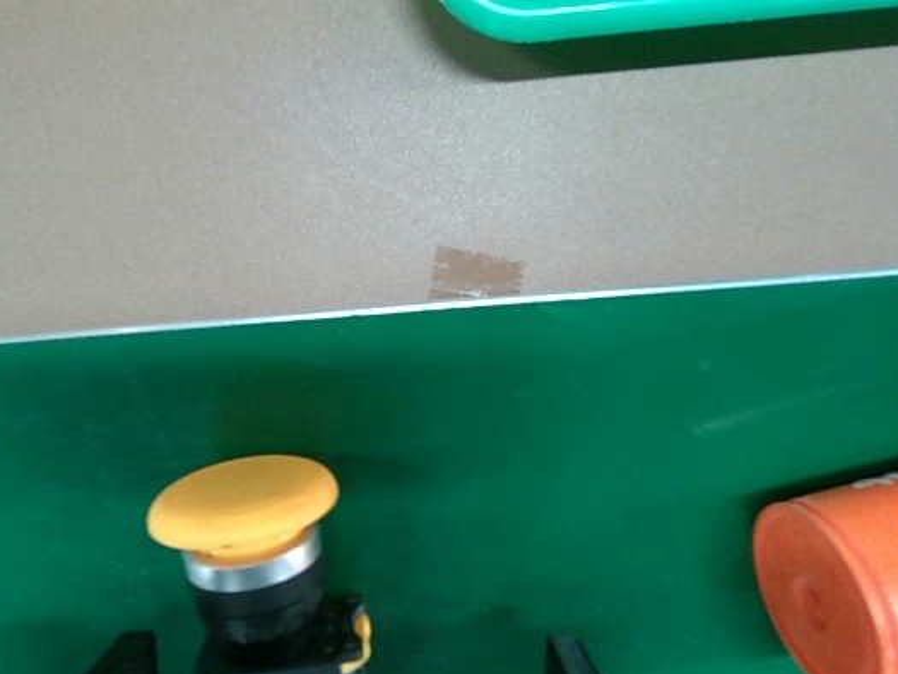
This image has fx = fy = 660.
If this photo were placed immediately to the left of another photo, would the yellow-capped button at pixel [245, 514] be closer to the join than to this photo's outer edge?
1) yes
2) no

2

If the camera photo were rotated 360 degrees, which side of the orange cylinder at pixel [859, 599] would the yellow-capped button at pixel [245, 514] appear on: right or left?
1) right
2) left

2

